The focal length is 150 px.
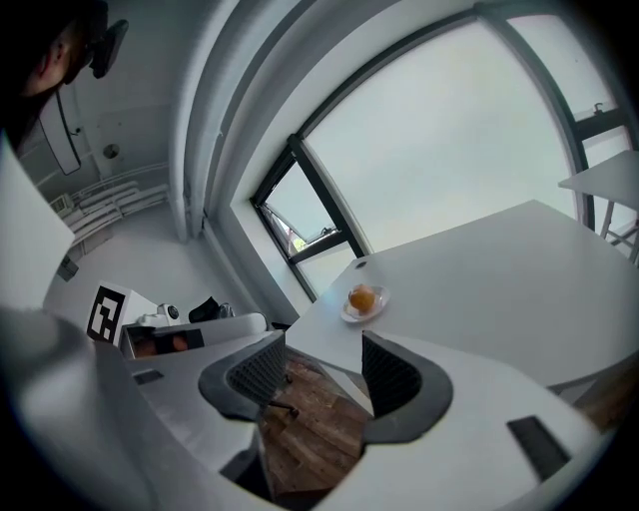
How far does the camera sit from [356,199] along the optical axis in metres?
1.046

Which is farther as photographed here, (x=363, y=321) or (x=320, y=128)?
(x=320, y=128)

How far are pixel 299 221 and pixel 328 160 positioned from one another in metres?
0.796

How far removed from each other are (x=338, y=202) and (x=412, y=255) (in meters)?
0.722

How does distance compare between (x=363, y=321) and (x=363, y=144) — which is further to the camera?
(x=363, y=144)

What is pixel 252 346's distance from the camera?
78 mm

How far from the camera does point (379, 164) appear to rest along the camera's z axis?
2.761ft

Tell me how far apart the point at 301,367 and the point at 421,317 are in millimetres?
1440

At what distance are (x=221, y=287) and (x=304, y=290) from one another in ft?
4.336

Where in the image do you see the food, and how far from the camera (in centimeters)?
(360,297), 36.8 centimeters

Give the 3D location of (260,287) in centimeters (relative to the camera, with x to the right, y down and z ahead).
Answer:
(-85.3, 47.0, 201.0)

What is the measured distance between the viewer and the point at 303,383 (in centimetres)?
105.5

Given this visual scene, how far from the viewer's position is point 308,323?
1.597 feet

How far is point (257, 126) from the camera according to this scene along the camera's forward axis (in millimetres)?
810

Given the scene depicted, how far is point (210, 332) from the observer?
10.1 centimetres

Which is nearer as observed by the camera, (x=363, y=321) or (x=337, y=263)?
(x=363, y=321)

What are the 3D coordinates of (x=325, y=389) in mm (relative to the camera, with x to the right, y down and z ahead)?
(38, 1016, 911)

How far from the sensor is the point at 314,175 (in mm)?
1046
